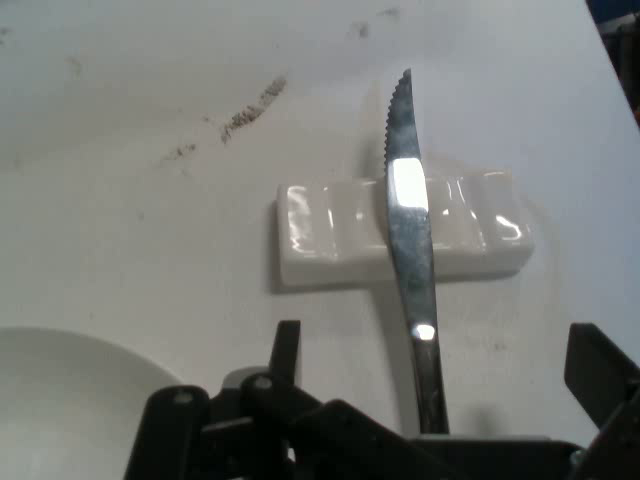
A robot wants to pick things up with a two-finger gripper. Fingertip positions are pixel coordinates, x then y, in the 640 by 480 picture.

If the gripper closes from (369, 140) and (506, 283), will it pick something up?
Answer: No

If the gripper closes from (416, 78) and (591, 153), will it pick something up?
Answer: No

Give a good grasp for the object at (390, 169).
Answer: [[323, 165], [469, 305]]

